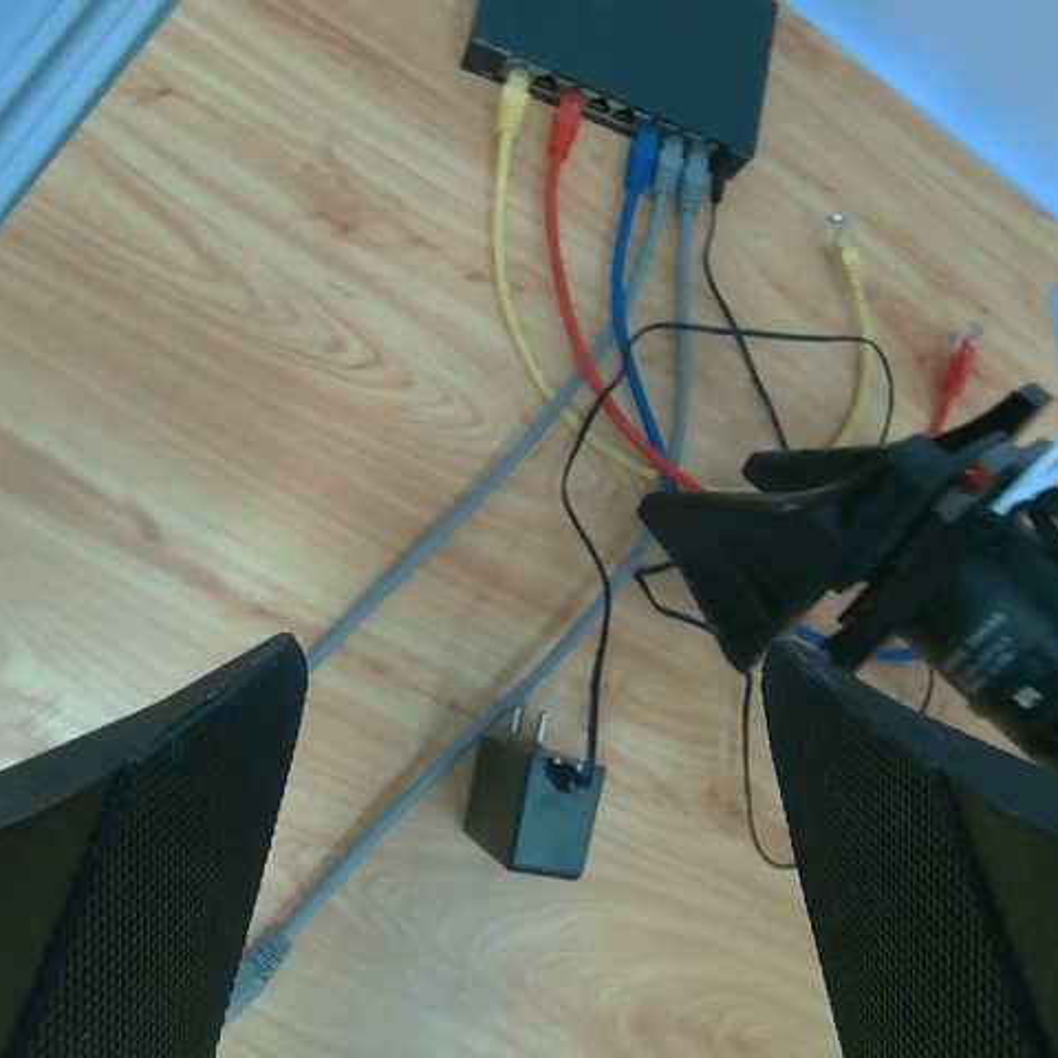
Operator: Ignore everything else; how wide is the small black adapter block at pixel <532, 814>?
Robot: roughly 1.7 inches
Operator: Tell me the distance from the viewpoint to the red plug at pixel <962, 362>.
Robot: roughly 19.4 inches
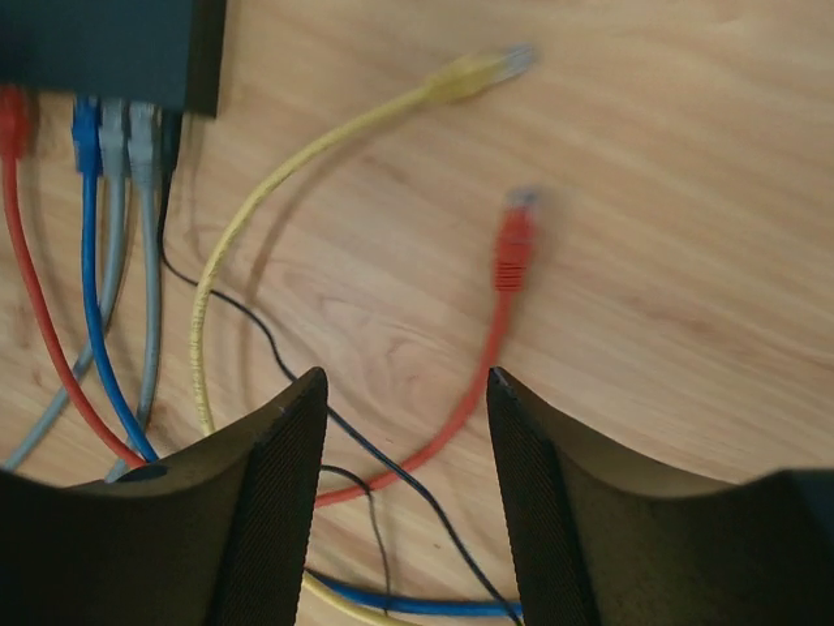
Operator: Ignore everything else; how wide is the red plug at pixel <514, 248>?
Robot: roughly 0.6 inches
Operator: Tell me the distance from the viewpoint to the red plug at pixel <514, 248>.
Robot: roughly 8.1 inches
